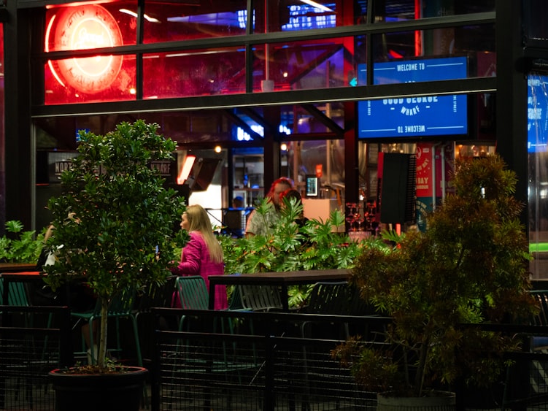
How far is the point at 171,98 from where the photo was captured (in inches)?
556

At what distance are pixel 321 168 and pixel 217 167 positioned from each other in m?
1.92

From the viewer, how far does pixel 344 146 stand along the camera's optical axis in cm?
1802

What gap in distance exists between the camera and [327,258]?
37.9ft

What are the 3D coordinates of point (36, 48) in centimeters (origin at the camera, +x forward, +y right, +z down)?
(1523, -343, -226)

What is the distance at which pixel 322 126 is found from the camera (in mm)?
18500

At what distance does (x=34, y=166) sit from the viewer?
1531 centimetres

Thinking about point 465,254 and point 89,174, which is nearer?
point 465,254

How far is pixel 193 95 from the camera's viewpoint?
46.2 ft

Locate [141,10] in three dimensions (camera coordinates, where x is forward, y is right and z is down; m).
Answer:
(14.51, -1.81, -2.68)

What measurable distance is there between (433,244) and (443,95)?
629 cm

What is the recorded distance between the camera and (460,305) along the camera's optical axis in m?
6.20

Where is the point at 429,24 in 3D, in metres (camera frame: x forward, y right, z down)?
(12.49, 1.84, -2.14)

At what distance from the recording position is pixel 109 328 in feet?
37.1

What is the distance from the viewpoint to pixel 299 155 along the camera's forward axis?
18735mm

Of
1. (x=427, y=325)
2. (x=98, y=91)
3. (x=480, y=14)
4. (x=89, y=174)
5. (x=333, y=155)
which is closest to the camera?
(x=427, y=325)

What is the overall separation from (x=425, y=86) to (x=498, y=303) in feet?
21.4

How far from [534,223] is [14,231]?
685 cm

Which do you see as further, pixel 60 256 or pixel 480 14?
pixel 480 14

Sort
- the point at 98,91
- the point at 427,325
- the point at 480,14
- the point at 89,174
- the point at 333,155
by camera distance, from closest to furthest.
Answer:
1. the point at 427,325
2. the point at 89,174
3. the point at 480,14
4. the point at 98,91
5. the point at 333,155

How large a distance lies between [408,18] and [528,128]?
221 cm

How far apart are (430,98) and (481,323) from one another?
737 cm
